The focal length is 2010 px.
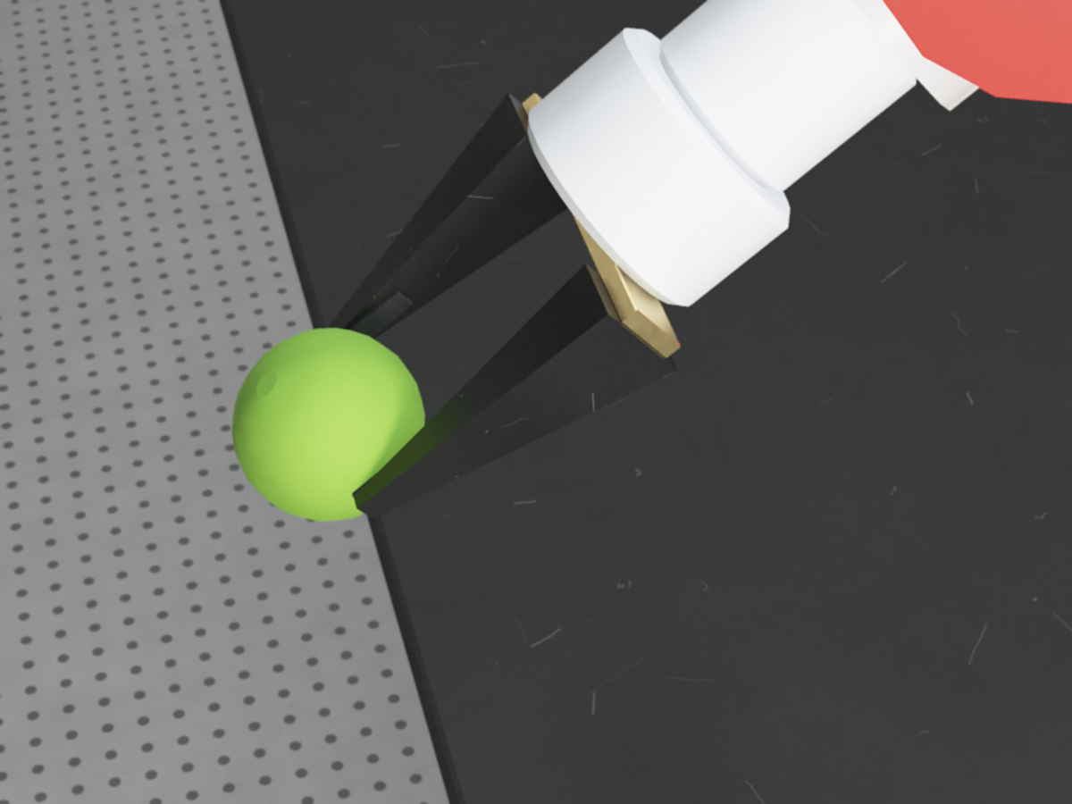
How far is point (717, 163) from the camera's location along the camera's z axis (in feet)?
1.820

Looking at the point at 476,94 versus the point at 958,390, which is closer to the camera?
the point at 958,390

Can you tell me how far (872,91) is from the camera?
21.99 inches

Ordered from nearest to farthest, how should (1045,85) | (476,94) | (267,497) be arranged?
(1045,85)
(267,497)
(476,94)

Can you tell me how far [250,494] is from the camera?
177.2 centimetres

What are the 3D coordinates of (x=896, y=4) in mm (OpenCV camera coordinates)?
(95, -105, 530)

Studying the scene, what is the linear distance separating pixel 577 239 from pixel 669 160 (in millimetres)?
479

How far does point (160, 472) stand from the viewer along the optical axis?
5.889 feet

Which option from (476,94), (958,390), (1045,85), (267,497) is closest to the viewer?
(1045,85)

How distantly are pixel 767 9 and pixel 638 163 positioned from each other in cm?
5.5

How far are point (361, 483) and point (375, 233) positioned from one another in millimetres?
447

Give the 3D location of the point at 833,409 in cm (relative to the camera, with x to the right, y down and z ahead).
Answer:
(13.8, 0.4, 92.9)

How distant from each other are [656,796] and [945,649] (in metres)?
0.142

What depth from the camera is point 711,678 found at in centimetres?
80.3

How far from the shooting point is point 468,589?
842 mm

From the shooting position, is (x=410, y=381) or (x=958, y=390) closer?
(x=410, y=381)

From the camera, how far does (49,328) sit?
195.5 cm

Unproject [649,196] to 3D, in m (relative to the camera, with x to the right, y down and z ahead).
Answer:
(0.032, -0.057, 0.558)

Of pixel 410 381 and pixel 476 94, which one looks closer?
pixel 410 381

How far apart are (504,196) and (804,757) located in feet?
0.894

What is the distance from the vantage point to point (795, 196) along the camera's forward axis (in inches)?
41.82

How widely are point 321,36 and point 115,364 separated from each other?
0.790 m

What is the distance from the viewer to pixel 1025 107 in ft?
3.704
